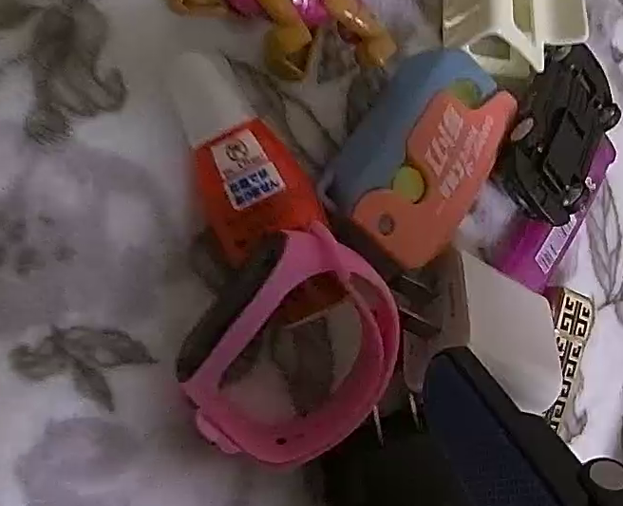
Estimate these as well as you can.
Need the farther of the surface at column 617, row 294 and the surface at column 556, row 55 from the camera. the surface at column 617, row 294
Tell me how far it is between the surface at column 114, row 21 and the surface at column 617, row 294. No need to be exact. around 22 cm
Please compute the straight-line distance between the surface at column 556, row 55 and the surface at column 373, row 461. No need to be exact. around 15 cm
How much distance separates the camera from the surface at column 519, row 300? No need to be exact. around 17 cm
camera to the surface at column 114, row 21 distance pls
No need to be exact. around 15 cm
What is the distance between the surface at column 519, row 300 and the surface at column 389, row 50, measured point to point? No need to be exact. around 8 cm
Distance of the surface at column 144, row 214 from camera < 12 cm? no
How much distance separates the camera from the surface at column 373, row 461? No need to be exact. around 15 cm
